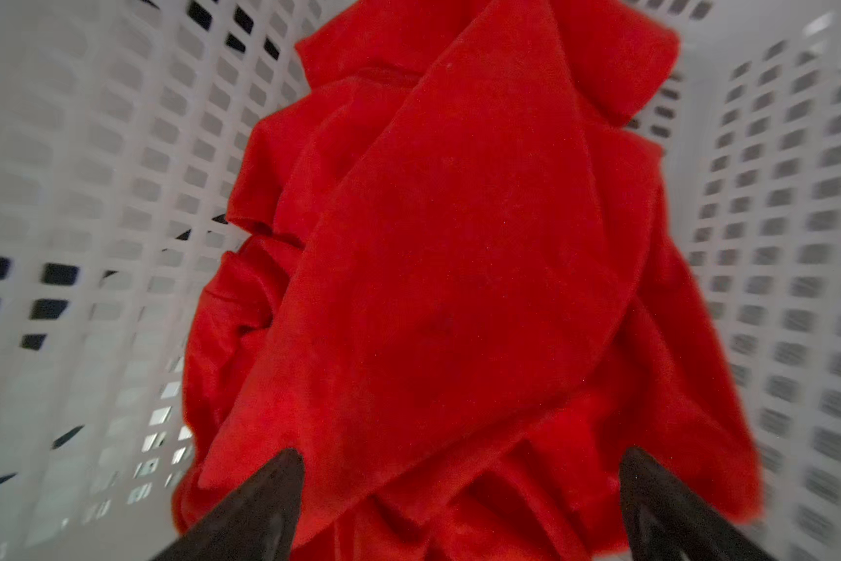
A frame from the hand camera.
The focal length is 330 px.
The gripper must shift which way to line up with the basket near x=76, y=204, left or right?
left
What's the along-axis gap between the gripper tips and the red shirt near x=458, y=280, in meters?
0.041
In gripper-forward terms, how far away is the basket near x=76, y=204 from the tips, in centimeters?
4.3
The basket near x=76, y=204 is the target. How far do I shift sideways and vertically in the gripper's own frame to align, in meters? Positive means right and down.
(-0.119, -0.062)
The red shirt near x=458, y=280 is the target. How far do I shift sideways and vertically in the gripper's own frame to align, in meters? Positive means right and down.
(0.002, -0.037)
